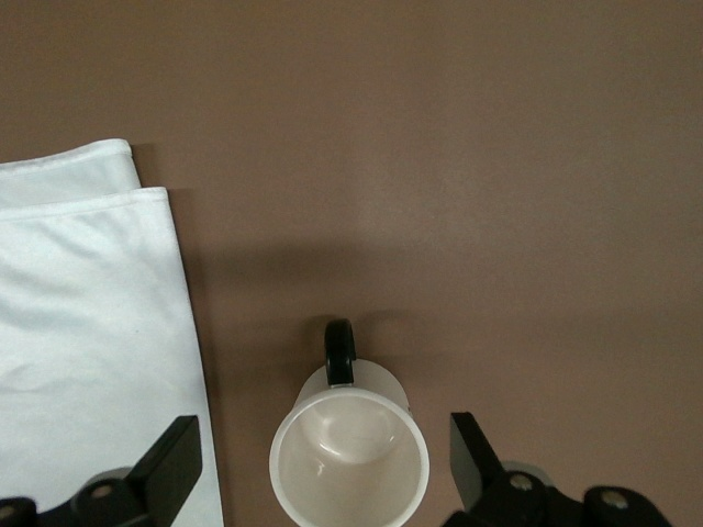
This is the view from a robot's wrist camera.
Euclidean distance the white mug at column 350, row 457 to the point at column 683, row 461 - 26.0 cm
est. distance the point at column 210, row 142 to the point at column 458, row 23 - 20.8 cm
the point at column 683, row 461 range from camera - 33.0 cm
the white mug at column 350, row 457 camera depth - 33.3 cm
